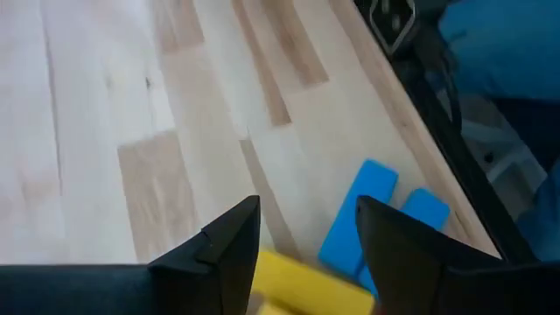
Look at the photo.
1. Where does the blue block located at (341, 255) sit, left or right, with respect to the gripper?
right
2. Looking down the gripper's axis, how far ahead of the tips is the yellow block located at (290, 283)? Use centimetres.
3.7 cm
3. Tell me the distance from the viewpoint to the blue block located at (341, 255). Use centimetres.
17.6 cm
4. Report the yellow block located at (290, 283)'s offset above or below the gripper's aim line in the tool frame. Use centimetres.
7.2 cm down
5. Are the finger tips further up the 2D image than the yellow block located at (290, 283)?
yes
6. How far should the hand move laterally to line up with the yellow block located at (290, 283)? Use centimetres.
0.5 cm left
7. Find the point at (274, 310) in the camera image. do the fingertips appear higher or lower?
higher
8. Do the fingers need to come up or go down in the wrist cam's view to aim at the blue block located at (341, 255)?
down
